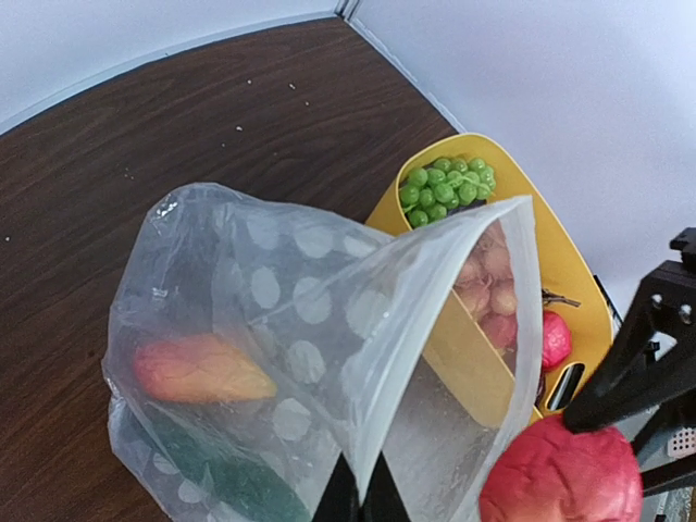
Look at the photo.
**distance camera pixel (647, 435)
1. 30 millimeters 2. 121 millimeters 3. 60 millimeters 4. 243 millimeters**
2. 121 millimeters

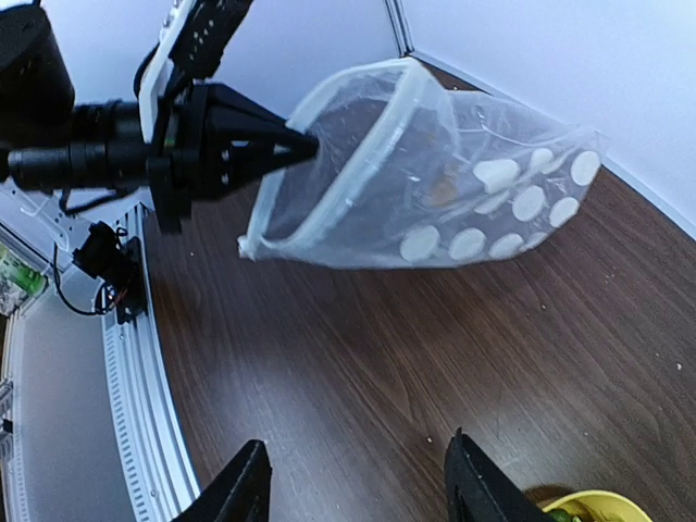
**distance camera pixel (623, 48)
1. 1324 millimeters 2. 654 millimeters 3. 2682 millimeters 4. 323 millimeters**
4. 323 millimeters

